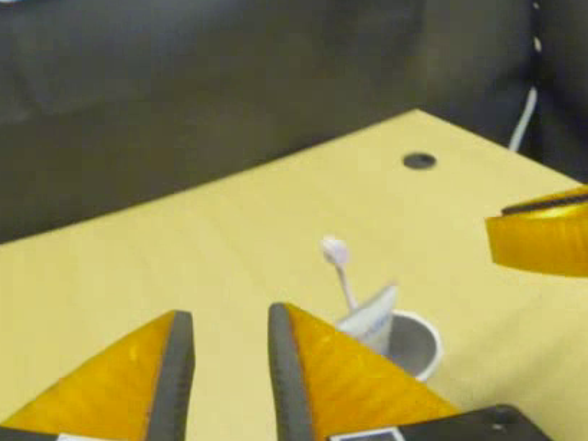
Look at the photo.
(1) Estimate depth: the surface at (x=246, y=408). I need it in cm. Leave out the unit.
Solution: 41.2
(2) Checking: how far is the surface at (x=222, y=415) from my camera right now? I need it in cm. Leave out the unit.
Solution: 40.5
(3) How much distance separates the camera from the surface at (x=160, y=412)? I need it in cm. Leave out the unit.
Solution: 8.7
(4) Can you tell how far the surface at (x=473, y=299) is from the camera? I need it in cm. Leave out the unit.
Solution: 50.9
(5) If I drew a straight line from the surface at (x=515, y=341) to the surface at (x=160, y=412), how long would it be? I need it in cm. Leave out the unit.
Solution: 47.4
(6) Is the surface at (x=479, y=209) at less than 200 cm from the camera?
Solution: yes
